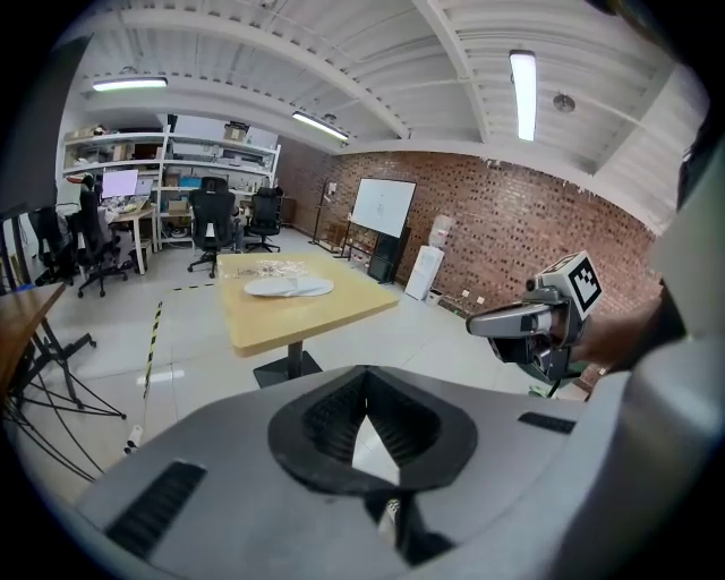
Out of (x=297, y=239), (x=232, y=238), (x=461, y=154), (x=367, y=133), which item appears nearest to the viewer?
(x=232, y=238)

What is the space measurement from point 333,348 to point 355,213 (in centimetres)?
257.0

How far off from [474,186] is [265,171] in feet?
11.596

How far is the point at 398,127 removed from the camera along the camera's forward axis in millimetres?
2348

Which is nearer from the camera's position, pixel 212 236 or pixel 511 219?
pixel 212 236

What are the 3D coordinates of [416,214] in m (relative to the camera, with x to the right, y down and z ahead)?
(0.913, -1.223, 2.808)

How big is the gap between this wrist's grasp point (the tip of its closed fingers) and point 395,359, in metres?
1.442

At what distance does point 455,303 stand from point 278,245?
3.620m

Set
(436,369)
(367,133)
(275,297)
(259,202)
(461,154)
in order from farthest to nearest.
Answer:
(367,133) → (259,202) → (461,154) → (436,369) → (275,297)

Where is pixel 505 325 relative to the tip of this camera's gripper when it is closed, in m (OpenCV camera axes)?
(0.160, -0.004, 0.057)

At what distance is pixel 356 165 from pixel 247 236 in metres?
2.832

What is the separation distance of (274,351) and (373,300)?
938mm

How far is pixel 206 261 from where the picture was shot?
1.790m

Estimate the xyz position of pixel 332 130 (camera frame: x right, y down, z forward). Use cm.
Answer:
(-58.2, -283.8, 250.3)

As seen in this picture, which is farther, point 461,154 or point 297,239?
point 297,239

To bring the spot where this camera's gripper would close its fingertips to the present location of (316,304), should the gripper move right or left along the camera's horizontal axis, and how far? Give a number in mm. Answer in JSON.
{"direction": "left", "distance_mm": 153}

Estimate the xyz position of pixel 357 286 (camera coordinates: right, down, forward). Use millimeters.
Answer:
(-28, 7, 713)

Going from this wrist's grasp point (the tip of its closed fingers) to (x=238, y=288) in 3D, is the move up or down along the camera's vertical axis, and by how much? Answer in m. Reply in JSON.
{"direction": "up", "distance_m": 0.041}

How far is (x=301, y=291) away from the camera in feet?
1.713

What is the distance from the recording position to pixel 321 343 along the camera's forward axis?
52.47 inches

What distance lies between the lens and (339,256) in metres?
3.619

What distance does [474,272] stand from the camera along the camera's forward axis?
2.348 m

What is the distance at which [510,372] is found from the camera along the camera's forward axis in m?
1.512

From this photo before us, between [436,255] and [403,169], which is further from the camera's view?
[403,169]

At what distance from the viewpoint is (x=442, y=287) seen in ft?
8.864

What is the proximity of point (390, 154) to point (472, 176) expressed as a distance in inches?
66.80

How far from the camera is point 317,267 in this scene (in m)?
0.802
